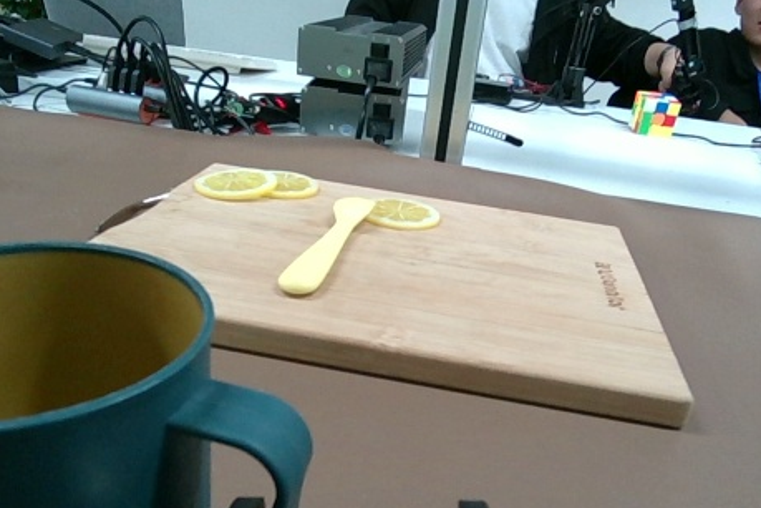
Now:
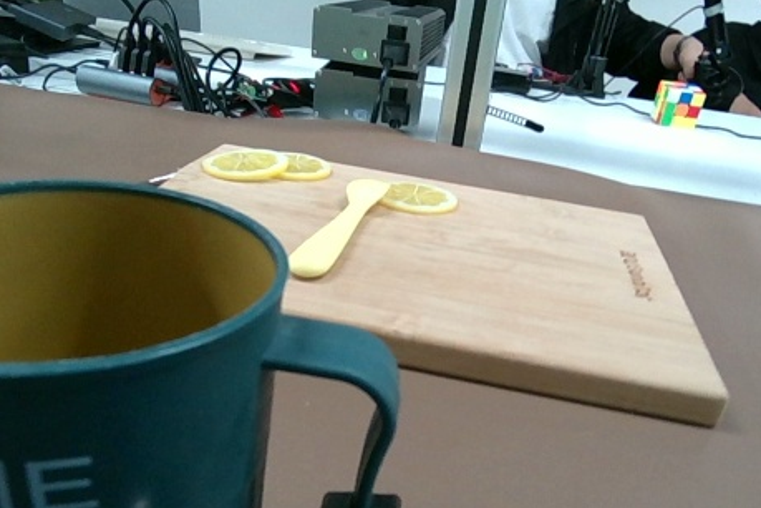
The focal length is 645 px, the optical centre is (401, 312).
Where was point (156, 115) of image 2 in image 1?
[146, 133]
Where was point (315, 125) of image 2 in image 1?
[302, 141]
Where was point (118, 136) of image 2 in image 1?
[110, 156]
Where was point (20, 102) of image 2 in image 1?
[12, 122]
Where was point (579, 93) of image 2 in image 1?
[559, 103]
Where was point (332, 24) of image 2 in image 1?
[316, 42]
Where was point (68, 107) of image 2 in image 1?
[59, 127]
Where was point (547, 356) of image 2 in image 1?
[525, 365]
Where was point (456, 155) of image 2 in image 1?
[439, 170]
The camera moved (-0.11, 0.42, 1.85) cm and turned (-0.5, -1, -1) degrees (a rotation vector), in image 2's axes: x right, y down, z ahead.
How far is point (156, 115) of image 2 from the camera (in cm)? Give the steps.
Match in image 1: (146, 133)
Lens distortion: small
With the camera's turn undone = (146, 133) rotated by (0.5, 1, 1) degrees = (162, 124)
Parallax in y = 124 − 115 = 9 px, too small to triangulate
Estimated depth ≈ 63.0 cm
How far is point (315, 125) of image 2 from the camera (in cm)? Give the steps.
Match in image 1: (302, 141)
Lens distortion: small
With the camera's turn undone = (302, 141) rotated by (0.5, 1, 1) degrees = (316, 134)
Parallax in y = 134 − 125 = 9 px, too small to triangulate
Estimated depth ≈ 62.6 cm
